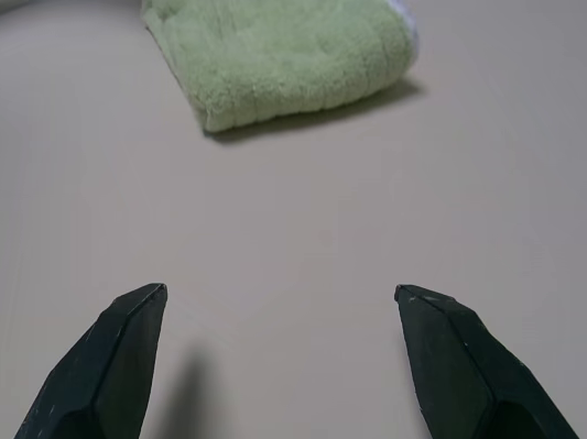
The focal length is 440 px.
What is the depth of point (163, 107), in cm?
22.5
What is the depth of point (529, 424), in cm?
7.3
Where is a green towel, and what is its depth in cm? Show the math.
Location: (251, 61)
Opposite edges: (170, 66), (409, 66)
Apparent size = 409 − 170 = 239 px
Physical size ≈ 13.1 cm
Distance from the camera = focal length × physical size ÷ apparent size = 440 × 13.1 ÷ 239 = 24.1 cm
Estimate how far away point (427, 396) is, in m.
0.103
